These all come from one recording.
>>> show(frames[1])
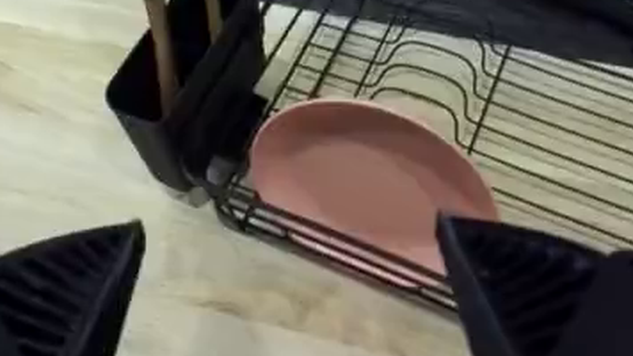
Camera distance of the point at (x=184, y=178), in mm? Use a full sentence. The distance between the lens and the point at (x=184, y=178) is 490 mm.
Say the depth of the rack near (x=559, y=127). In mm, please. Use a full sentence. The picture puts the rack near (x=559, y=127) at a depth of 587 mm.
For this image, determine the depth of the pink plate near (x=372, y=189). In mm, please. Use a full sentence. Measured from the camera, the pink plate near (x=372, y=189) is 458 mm away.
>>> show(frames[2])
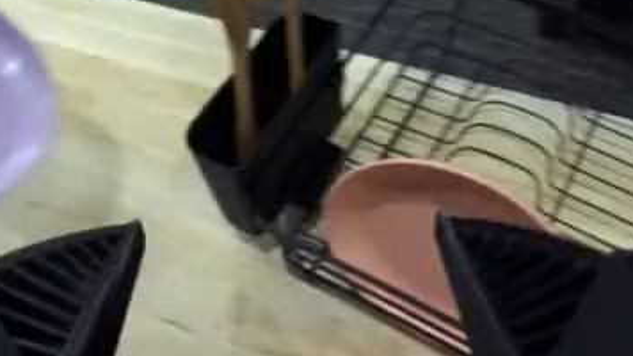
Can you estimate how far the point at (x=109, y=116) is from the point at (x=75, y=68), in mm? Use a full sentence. The vector from the point at (x=75, y=68) to the point at (x=109, y=116) has a length of 78 mm.
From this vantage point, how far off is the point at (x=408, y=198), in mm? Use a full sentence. From the look of it, the point at (x=408, y=198) is 434 mm from the camera.
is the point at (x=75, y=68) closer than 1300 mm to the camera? Yes
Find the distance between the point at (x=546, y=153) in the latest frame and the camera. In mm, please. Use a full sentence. The point at (x=546, y=153) in the latest frame lies at roughly 582 mm from the camera.
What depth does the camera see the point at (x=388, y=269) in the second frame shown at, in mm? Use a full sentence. The point at (x=388, y=269) in the second frame shown appears at a camera distance of 477 mm.
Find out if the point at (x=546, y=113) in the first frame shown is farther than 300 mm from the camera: Yes
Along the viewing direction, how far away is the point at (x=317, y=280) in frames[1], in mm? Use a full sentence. The point at (x=317, y=280) in frames[1] appears at a camera distance of 511 mm.
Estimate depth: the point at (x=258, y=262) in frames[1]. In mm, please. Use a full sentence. From the lens, the point at (x=258, y=262) in frames[1] is about 517 mm away.
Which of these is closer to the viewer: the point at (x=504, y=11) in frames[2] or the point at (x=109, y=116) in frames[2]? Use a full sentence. For the point at (x=504, y=11) in frames[2] versus the point at (x=109, y=116) in frames[2], closer to the camera is the point at (x=109, y=116) in frames[2].
